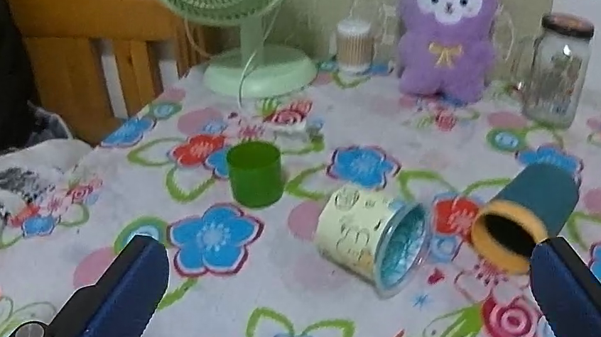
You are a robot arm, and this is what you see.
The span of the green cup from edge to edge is 0.048m.
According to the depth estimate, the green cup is 0.391m from the camera.
